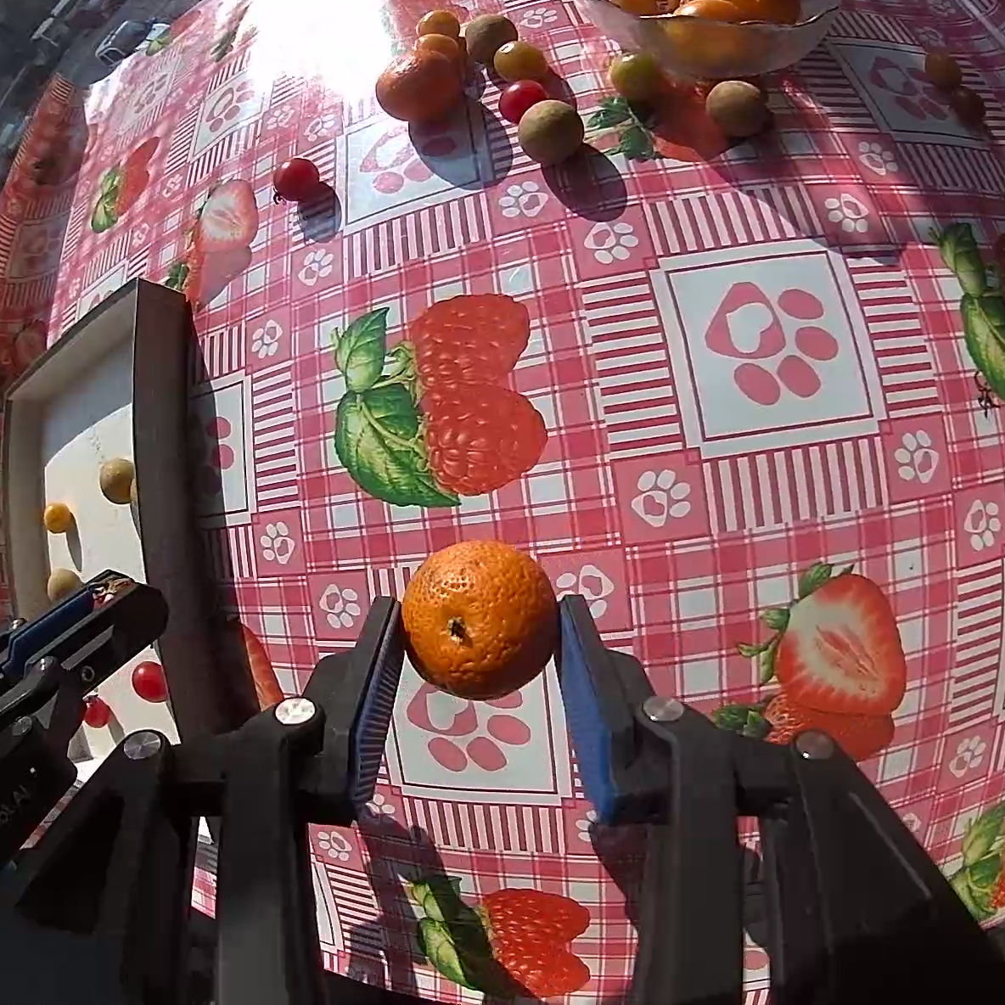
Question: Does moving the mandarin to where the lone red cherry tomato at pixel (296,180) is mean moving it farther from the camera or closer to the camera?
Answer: farther

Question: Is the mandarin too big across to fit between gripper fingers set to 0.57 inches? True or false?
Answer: true

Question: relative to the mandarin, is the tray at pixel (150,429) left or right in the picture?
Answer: left

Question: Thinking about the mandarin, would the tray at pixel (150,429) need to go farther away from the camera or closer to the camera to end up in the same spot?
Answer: closer

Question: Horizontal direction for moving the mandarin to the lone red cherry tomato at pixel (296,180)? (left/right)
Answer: left

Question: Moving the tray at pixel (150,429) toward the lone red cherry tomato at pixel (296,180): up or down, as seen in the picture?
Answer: up

